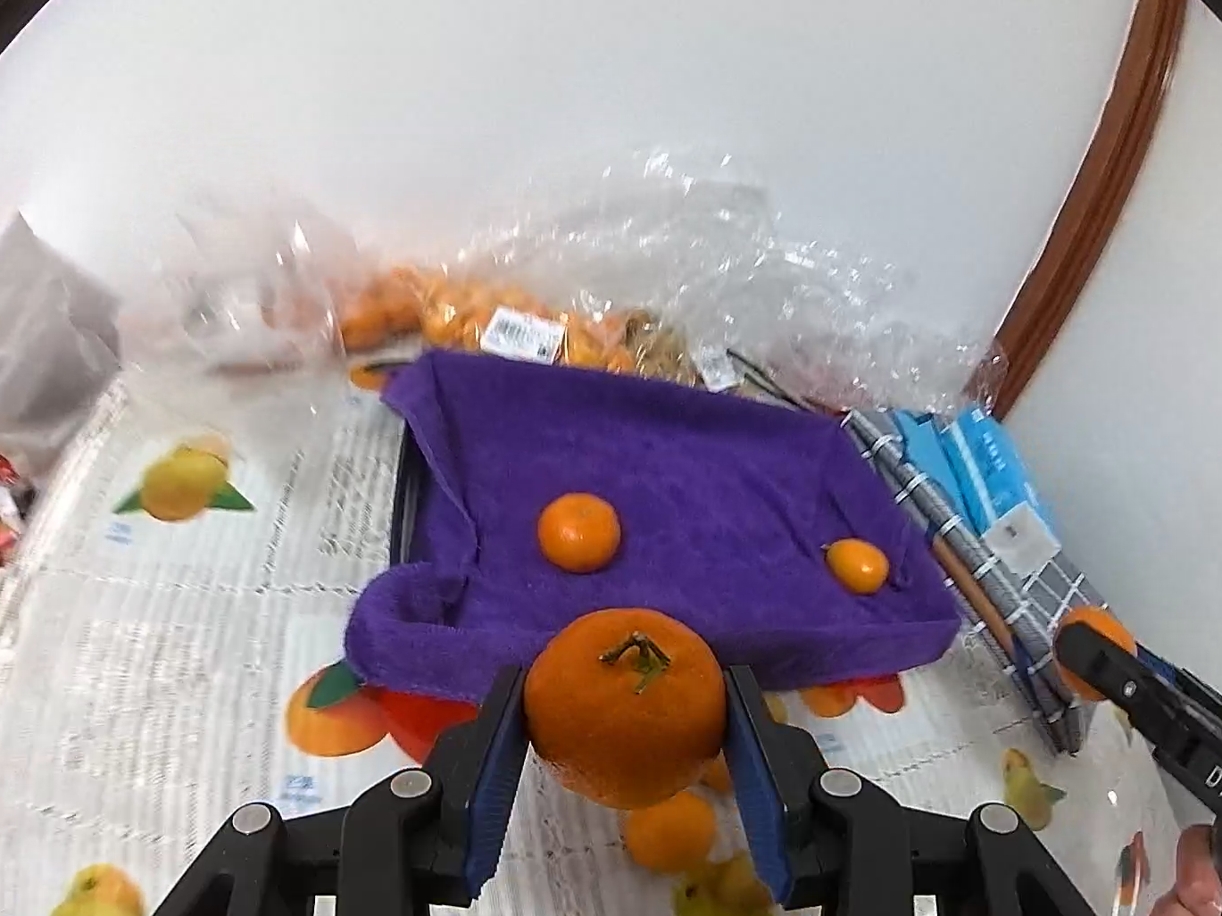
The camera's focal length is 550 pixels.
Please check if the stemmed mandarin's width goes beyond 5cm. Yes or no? no
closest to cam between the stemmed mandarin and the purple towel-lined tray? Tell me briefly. The stemmed mandarin, I think.
